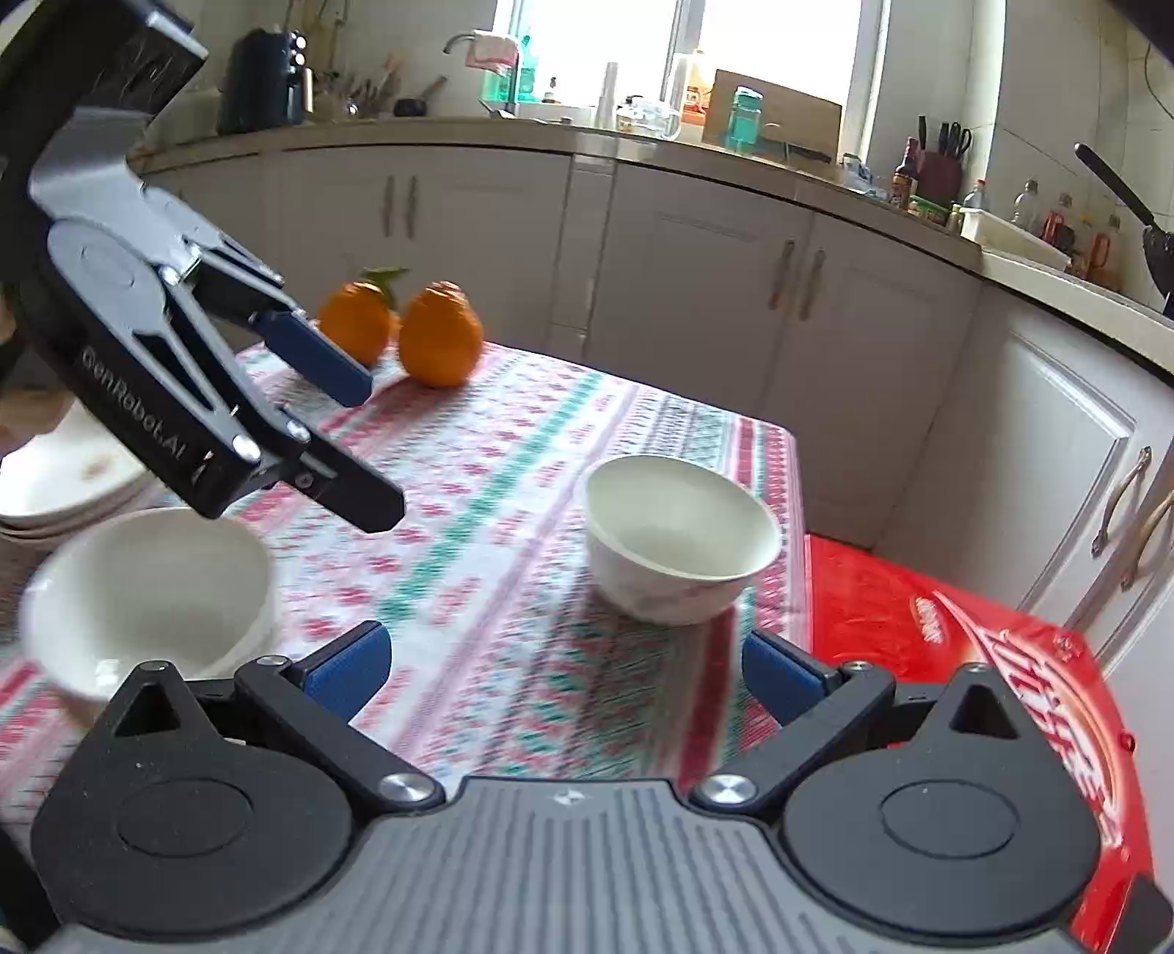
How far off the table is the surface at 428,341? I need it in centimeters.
4.7 cm
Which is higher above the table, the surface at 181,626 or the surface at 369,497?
the surface at 369,497
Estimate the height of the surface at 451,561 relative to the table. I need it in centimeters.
0.0 cm
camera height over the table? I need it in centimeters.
20.5 cm
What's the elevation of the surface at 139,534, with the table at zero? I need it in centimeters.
5.8 cm
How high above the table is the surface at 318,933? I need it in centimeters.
15.5 cm
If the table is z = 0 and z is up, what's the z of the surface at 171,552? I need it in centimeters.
4.6 cm
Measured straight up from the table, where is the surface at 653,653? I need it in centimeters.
0.0 cm
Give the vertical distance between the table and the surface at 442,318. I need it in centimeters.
6.7 cm
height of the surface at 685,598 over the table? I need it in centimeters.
3.9 cm
